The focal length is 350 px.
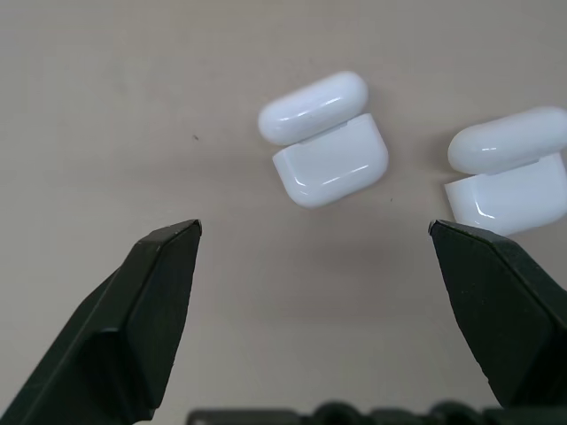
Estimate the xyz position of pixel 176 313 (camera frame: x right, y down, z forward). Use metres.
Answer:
(-0.024, 0.022, 0.079)

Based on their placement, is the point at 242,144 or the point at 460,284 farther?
the point at 242,144

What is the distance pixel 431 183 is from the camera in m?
0.16

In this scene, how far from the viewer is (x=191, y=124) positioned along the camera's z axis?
0.18 metres

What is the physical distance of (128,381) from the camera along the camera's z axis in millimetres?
63

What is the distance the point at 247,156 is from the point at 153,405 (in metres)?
0.12

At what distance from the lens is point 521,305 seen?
6.5 cm

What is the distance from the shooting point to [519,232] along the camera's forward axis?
161 mm

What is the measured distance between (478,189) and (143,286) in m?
0.14

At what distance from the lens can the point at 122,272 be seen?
0.07 meters

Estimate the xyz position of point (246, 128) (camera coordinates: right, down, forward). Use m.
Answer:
(-0.018, -0.043, 0.172)

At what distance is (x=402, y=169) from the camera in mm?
164

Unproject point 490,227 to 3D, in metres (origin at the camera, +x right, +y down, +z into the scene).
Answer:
(0.088, 0.005, 0.147)

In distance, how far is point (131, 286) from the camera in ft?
0.21

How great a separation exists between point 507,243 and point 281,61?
0.14 m

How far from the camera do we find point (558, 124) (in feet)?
0.45

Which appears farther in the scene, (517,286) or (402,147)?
(402,147)

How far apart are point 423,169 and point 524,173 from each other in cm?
4.1

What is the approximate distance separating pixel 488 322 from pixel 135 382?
72 mm

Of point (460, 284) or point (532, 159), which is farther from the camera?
point (532, 159)

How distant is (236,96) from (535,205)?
0.14 metres
